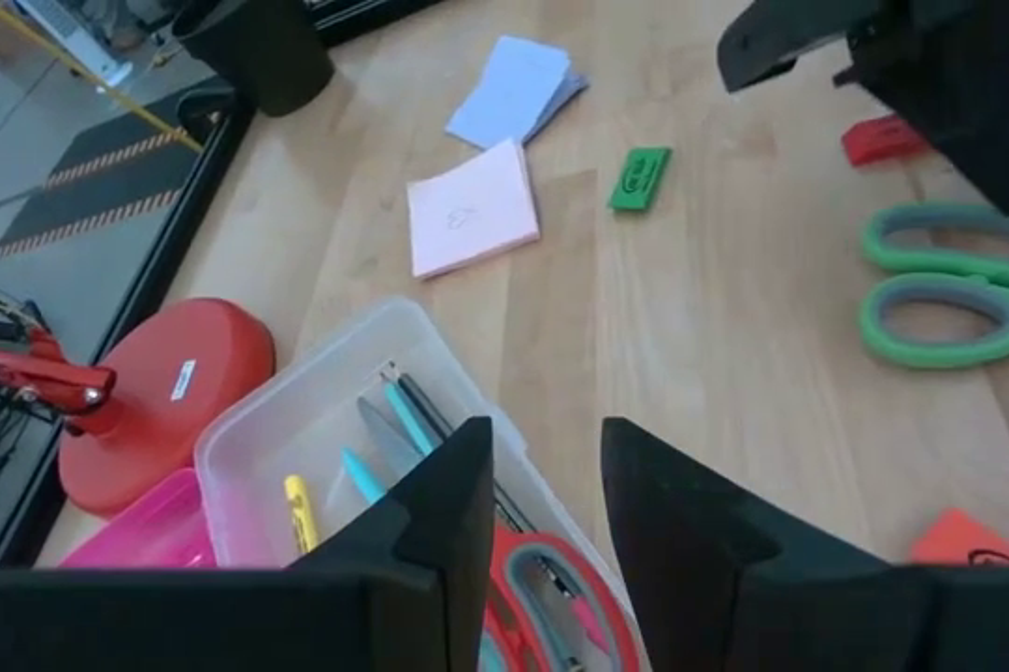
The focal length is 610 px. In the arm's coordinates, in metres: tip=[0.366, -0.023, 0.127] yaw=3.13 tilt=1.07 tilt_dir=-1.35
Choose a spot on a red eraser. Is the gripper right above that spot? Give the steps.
Red eraser: at (957, 542)
Where the gripper would land: (673, 621)
Gap right in the picture ≈ 0.088 m
Gap up in the picture ≈ 0.012 m
Picture right, in the arm's axes = (cos(yaw), sin(yaw)) = (cos(3.13), sin(3.13)) = (-1.000, 0.012)
Picture up, in the arm's axes = (-sin(yaw), cos(yaw)) = (-0.012, -1.000)
Move = gap right · picture right + gap up · picture up = 0.088 · (-1.000, 0.012) + 0.012 · (-0.012, -1.000) = (-0.088, -0.011) m
Goal = tip + move = (0.366, -0.023) + (-0.088, -0.011) = (0.278, -0.034) m
Distance to move = √((-0.088)² + (-0.011)²) = 0.089 m
Lined up (within 0.02 m)? 0.089 ≥ 0.02, so no
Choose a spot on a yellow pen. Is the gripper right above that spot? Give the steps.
Yellow pen: at (296, 486)
Where the gripper would land: (673, 621)
Gap right in the picture ≈ -0.165 m
Gap up in the picture ≈ 0.074 m
Picture right, in the arm's axes = (cos(yaw), sin(yaw)) = (cos(3.13), sin(3.13)) = (-1.000, 0.012)
Picture up, in the arm's axes = (-sin(yaw), cos(yaw)) = (-0.012, -1.000)
Move = gap right · picture right + gap up · picture up = -0.165 · (-1.000, 0.012) + 0.074 · (-0.012, -1.000) = (0.164, -0.076) m
Goal = tip + move = (0.366, -0.023) + (0.164, -0.076) = (0.530, -0.099) m
Distance to move = √(0.164² + (-0.076)²) = 0.181 m
Lined up (within 0.02 m)? 0.181 ≥ 0.02, so no
